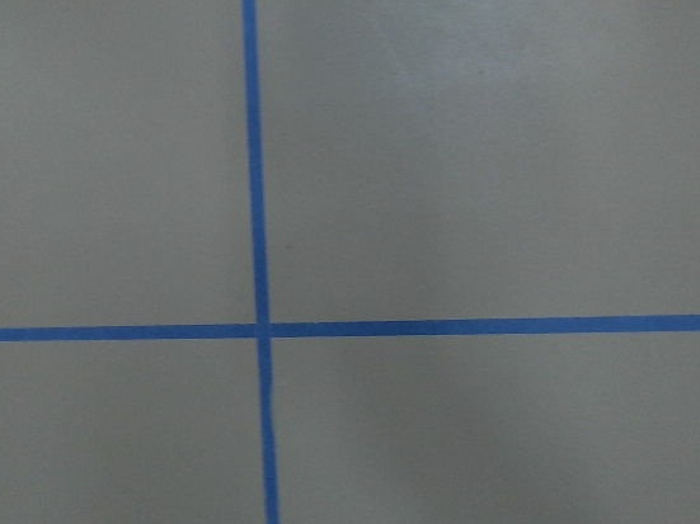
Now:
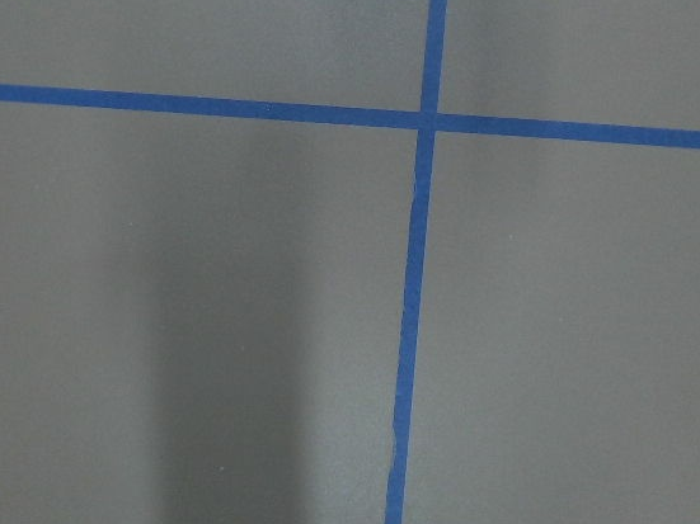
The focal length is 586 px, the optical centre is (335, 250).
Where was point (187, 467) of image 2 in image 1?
out of view
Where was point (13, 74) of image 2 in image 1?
[491, 307]
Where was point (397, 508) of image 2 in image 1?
out of view
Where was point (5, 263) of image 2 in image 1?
[499, 483]
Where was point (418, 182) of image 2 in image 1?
out of view
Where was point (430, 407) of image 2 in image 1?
out of view
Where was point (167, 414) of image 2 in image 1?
out of view
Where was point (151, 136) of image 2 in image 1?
[636, 354]
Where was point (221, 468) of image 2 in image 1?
out of view
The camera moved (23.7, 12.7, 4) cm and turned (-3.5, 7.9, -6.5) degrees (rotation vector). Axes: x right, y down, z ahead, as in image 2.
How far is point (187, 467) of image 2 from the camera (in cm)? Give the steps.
Match in image 1: out of view, so can't triangulate
Estimated depth: about 35.9 cm
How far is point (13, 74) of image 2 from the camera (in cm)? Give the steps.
Match in image 1: (491, 307)
Lens distortion: small
With the camera's turn undone = (491, 307) rotated by (3.5, -7.9, 6.5) degrees = (401, 282)
Parallax in x = 401 - 13 = 388 px
Pixels from centre = 401 - 335 = 66 px
Depth = (focal length * move right - pixels from centre * move ahead) / parallax = (586 * 23.7 - 66 * 4) / 388 = (13888.2 - 264) / 388 = 13624.2 / 388 = 35.1 cm
